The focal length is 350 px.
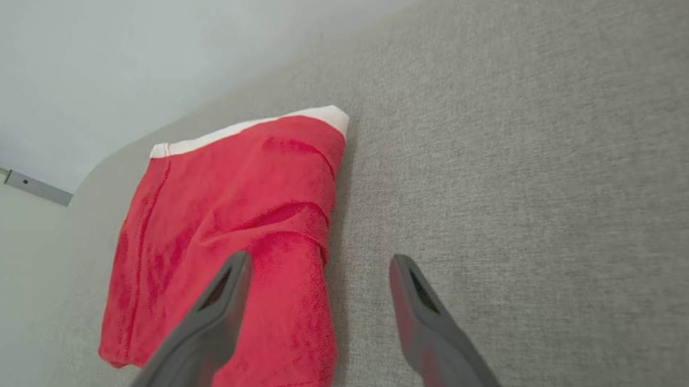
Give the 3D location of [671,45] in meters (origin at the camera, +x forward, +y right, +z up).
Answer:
(0.149, 0.134, 0.061)

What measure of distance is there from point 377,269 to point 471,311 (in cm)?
4.6

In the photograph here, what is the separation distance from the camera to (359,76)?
9.60 inches

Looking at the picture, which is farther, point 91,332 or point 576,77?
point 91,332

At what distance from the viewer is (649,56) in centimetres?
15.2

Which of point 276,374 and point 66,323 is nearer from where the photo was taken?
point 276,374

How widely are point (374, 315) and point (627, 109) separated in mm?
136

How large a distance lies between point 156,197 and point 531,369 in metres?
0.23

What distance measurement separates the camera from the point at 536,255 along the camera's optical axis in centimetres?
14.1

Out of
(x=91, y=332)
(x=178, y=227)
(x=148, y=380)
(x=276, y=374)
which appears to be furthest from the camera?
(x=91, y=332)

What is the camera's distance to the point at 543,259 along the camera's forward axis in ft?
0.46

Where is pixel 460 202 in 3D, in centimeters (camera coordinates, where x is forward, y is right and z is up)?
(16.6, 5.3, -0.4)

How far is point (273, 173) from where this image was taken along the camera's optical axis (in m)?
0.18

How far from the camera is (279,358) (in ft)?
0.49

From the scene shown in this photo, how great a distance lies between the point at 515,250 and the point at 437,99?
9.3cm

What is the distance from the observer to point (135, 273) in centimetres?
21.3

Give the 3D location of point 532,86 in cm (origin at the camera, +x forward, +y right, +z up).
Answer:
(17.3, 8.8, 5.0)

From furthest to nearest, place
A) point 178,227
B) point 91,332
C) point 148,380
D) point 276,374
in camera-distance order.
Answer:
1. point 91,332
2. point 178,227
3. point 276,374
4. point 148,380

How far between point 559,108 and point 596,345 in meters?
0.10

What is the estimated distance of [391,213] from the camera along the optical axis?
0.18 meters

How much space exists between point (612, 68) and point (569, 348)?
0.12m

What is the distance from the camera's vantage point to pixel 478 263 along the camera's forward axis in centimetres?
15.0
